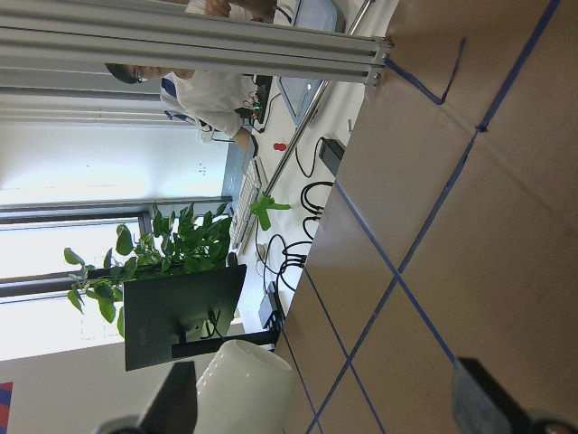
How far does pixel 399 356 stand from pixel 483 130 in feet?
1.183

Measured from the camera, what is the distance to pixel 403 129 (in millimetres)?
600

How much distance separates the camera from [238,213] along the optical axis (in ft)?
5.094

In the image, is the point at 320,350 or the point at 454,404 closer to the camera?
the point at 454,404

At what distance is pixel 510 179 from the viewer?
44.6cm

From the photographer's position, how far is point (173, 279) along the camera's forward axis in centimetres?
105.5

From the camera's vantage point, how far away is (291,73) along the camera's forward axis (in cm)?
57.6

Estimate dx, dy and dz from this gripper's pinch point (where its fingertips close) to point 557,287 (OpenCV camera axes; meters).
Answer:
(0.247, 0.011, 0.247)

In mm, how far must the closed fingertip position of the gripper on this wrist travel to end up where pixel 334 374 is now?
738

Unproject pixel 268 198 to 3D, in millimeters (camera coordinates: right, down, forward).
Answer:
(-68, -43, 1122)

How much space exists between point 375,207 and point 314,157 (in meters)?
0.367

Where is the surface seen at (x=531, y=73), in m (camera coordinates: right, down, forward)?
(0.238, -0.141, 0.417)

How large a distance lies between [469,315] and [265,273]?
3.052ft

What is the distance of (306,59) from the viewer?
0.570 meters

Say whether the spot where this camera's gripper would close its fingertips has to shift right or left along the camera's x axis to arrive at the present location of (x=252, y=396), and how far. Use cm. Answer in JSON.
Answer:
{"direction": "left", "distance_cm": 3.6}

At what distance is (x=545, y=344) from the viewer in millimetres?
423

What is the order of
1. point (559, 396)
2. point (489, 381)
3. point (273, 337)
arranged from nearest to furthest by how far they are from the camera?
point (489, 381) → point (559, 396) → point (273, 337)

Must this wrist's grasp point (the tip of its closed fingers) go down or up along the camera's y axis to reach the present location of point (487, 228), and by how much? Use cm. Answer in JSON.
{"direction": "up", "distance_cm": 4.4}

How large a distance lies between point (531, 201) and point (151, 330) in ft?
3.400

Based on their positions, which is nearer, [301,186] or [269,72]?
[269,72]

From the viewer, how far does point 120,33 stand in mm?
474

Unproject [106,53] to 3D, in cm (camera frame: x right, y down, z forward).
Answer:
(-21.8, -18.6, 48.3)

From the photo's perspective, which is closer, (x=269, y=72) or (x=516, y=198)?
(x=516, y=198)

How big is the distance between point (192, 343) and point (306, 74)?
0.917 m

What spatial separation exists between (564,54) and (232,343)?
39.0cm

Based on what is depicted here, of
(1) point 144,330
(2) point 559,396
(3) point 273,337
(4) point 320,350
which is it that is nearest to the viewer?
(2) point 559,396

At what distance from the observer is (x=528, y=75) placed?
1.376 ft
